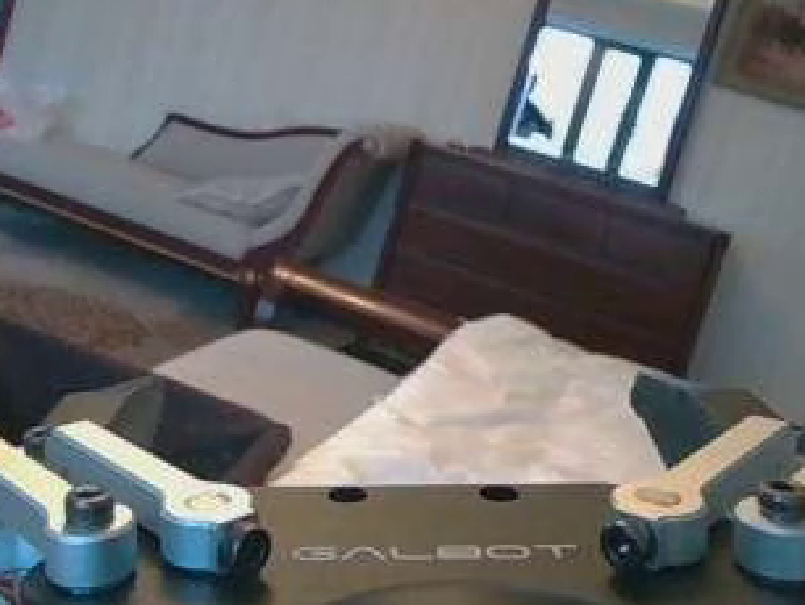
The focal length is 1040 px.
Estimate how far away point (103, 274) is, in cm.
529.3
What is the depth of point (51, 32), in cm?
610.8
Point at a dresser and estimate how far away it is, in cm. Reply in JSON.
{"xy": [609, 269], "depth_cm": 480.9}
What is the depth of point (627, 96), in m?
5.371
